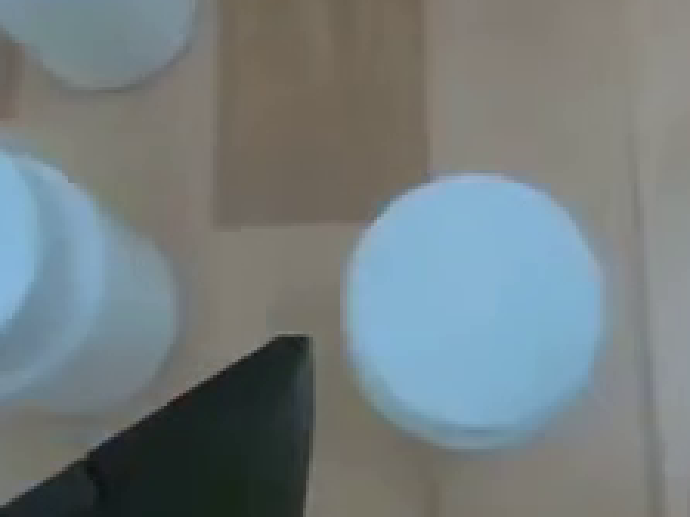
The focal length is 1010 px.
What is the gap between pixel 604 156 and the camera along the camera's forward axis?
0.691 ft

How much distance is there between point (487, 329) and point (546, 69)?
0.097 metres

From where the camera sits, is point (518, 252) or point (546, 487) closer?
point (518, 252)

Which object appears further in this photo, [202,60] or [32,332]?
[202,60]

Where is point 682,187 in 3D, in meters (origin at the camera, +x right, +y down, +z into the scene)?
(0.072, -0.015, 0.208)

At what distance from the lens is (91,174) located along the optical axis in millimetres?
220

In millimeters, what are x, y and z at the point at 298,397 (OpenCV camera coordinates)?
(-4, 13, 96)

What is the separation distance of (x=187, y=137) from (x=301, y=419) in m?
0.132

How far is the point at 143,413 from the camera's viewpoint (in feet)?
0.689

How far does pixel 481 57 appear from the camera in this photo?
0.217 m

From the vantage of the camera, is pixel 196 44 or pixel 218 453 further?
pixel 196 44

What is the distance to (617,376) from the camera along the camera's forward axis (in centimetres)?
20.2

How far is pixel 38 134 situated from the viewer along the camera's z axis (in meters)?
0.223

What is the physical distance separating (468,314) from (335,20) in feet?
0.348

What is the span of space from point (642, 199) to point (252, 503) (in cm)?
14.6

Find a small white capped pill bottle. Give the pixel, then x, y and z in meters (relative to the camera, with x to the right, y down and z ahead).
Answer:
(471, 301), at (0.018, 0.006, 0.138)

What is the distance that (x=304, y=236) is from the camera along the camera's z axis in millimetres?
213

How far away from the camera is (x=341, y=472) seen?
0.203m
